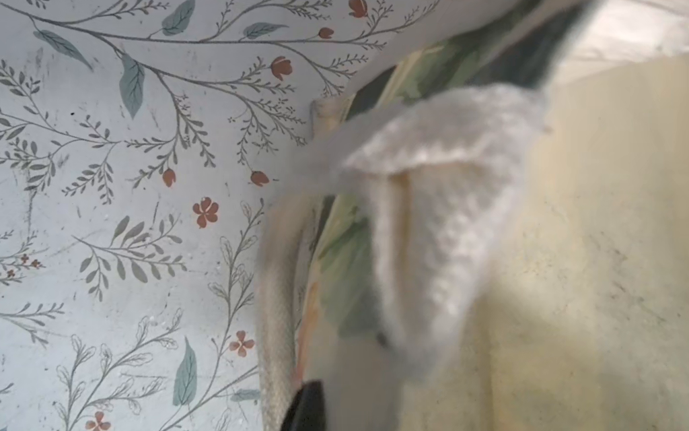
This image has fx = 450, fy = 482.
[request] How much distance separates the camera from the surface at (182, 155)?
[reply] approx. 287 millimetres
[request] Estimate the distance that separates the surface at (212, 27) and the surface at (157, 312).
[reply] approx. 177 millimetres
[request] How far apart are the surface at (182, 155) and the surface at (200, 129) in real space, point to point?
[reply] approx. 20 millimetres
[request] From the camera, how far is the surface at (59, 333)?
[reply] approx. 267 millimetres
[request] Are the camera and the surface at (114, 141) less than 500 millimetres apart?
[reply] yes
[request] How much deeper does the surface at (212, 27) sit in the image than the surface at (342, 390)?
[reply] approx. 209 millimetres
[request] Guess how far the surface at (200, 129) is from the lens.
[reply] approx. 291 millimetres
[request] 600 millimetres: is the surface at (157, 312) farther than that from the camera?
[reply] no
